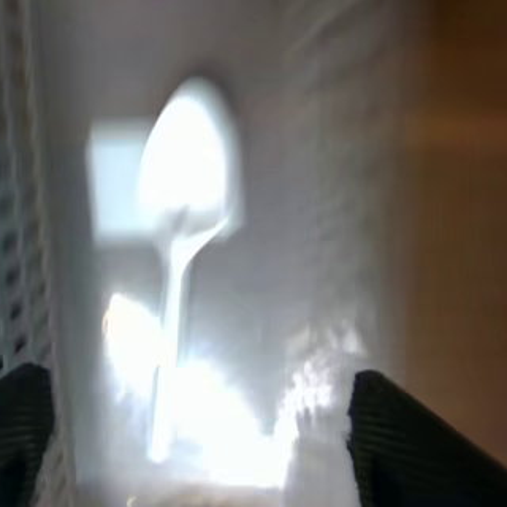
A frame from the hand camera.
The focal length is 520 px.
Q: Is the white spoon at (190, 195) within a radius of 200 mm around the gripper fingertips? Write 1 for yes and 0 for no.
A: 1
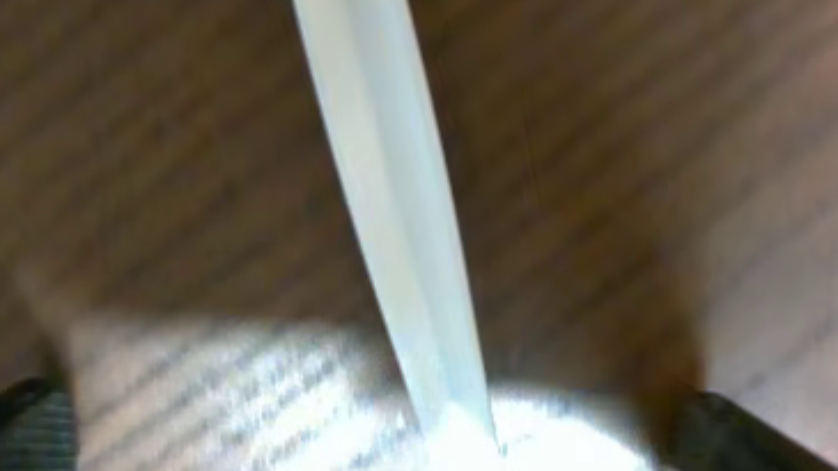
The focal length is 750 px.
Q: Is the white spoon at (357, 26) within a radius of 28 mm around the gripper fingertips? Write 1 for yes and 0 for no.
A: 0
